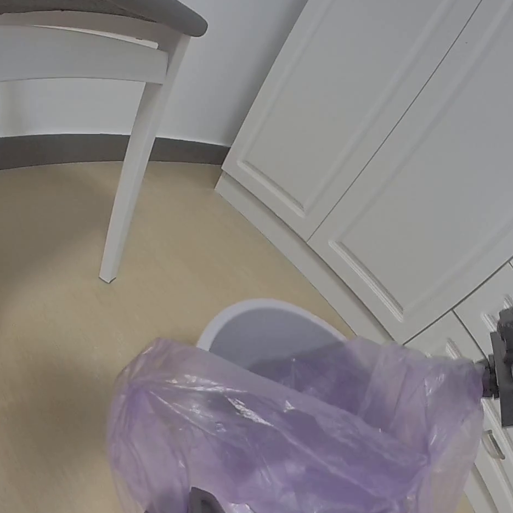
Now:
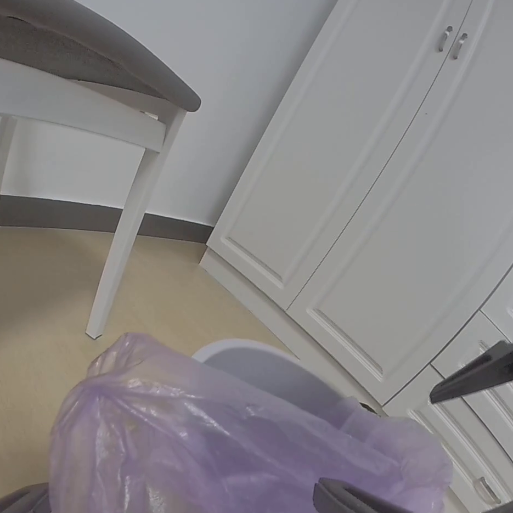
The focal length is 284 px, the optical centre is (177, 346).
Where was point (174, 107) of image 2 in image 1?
[176, 33]
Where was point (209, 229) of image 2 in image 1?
[224, 150]
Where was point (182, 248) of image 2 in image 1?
[195, 172]
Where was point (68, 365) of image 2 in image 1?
[84, 313]
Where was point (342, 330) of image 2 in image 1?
[364, 265]
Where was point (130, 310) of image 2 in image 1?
[144, 248]
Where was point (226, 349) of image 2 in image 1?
[242, 312]
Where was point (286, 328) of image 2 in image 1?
[306, 259]
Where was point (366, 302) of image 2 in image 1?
[391, 238]
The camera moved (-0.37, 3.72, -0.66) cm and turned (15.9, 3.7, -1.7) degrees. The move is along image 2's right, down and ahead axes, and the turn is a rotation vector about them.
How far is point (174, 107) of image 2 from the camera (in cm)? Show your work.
Match in image 1: (176, 33)
Lens distortion: too large to triangulate
Estimated depth ≈ 30.8 cm
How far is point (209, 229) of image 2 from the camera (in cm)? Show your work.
Match in image 1: (224, 150)
Lens distortion: too large to triangulate
Estimated depth ≈ 128.5 cm
